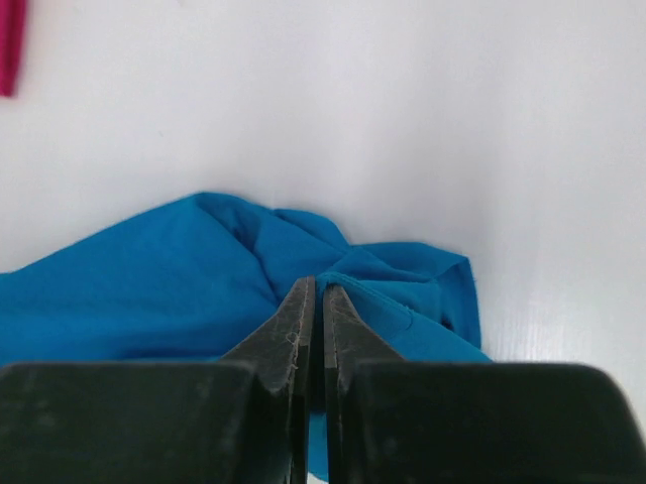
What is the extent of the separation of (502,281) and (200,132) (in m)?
0.271

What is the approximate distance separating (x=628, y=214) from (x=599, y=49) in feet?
0.407

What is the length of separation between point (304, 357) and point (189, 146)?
324mm

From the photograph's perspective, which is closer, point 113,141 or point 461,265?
point 461,265

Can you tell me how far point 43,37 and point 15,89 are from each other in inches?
2.22

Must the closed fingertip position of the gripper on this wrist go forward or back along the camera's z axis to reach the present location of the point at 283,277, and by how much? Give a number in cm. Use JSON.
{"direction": "forward", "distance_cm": 15.9}

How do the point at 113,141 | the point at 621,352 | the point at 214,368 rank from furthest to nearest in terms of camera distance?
the point at 113,141
the point at 621,352
the point at 214,368

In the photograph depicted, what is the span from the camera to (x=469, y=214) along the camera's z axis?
32.3 centimetres

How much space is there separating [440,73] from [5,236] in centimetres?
40.9

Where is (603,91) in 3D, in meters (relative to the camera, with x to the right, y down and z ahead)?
(0.205, -0.110, 0.314)

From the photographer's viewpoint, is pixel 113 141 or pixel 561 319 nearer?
pixel 561 319

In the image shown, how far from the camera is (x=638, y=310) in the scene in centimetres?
29.4

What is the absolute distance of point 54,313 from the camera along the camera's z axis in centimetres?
30.3

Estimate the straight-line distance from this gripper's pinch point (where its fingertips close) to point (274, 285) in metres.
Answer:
0.164

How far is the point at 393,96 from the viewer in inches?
13.55

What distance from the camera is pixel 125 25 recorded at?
0.401m

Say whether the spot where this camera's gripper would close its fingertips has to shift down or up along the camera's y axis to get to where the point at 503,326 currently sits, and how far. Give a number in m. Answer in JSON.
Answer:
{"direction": "down", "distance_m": 0.043}

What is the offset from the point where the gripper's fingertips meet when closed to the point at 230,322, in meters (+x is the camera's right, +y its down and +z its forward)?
(-0.061, 0.037, 0.149)

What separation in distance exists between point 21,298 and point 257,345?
0.295 metres

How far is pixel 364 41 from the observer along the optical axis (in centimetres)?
35.4

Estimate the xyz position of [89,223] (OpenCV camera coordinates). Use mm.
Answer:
(-206, -16, 385)

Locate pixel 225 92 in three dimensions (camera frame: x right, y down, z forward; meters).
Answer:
(-0.083, -0.128, 0.373)

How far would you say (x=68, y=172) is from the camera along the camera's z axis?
0.395 meters

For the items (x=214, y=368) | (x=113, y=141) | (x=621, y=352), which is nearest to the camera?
(x=214, y=368)

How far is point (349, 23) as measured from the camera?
0.358 meters

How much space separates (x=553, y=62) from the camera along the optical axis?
0.323 m
